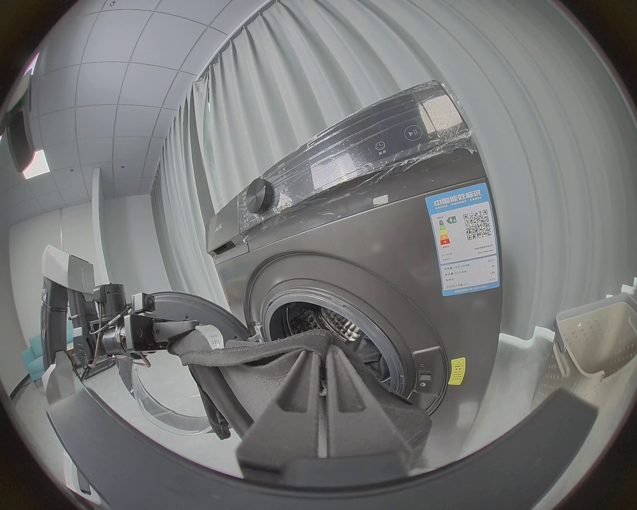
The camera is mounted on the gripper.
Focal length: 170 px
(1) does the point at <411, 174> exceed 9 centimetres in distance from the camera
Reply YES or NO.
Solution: YES.
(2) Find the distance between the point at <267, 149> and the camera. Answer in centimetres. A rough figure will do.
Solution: The depth is 96 centimetres.
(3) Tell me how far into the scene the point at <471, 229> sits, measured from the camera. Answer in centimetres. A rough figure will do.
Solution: Close to 14 centimetres.
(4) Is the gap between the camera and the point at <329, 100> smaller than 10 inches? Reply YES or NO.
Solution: NO.
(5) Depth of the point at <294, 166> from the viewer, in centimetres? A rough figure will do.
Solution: It's roughly 23 centimetres from the lens.
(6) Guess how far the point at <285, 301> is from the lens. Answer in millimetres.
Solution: That's 313 millimetres.
